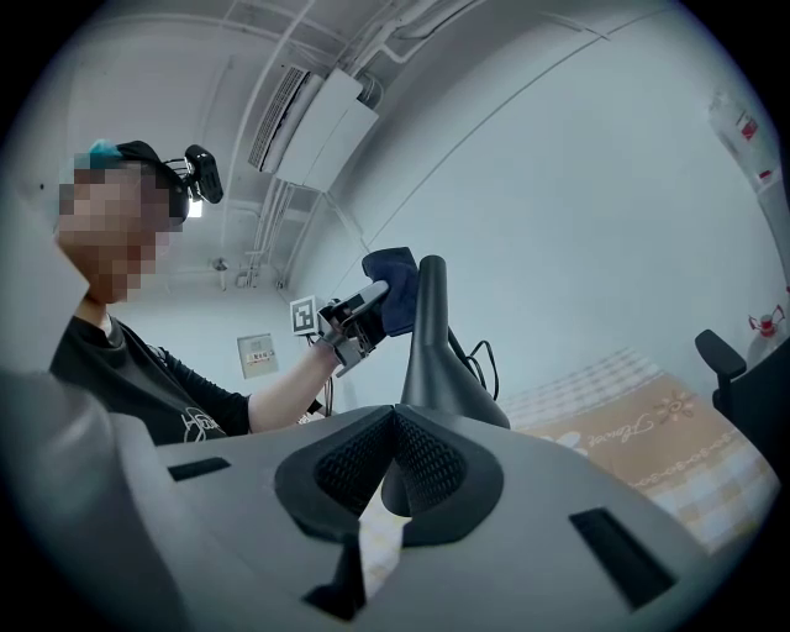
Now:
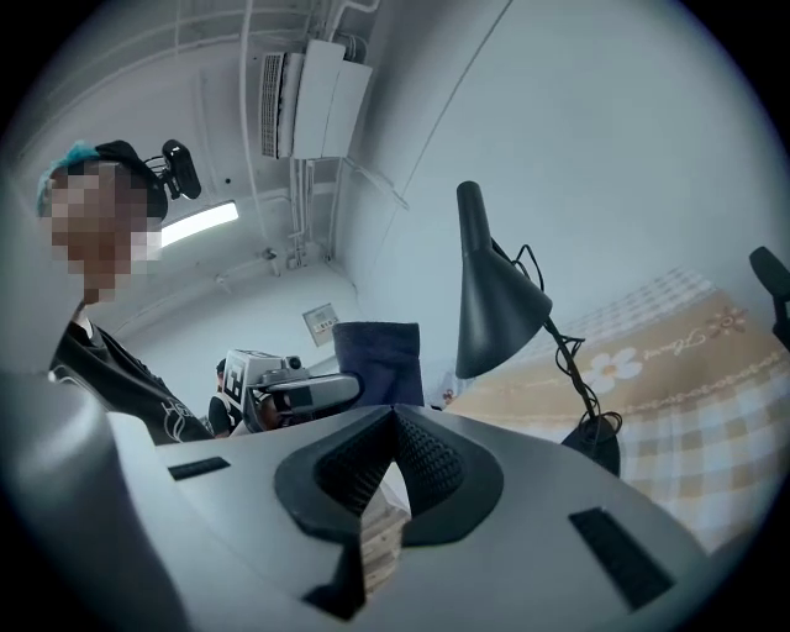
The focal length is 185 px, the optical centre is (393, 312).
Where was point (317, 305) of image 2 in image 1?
[256, 332]
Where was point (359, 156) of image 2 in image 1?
[339, 196]
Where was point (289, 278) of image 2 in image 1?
[234, 295]
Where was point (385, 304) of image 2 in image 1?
hidden
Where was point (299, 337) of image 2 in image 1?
[228, 363]
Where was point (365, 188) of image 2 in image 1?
[336, 227]
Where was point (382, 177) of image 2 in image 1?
[354, 222]
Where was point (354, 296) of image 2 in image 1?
[297, 333]
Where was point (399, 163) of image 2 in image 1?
[373, 213]
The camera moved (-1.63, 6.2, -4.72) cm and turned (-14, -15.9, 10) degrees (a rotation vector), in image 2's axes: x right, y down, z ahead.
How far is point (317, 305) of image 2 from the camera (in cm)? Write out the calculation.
Same point in image 1: (256, 332)
Lens distortion: too large to triangulate
Depth ~ 286.8 cm
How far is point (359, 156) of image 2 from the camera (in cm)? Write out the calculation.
Same point in image 1: (339, 196)
Lens distortion: too large to triangulate
Depth ~ 169.9 cm
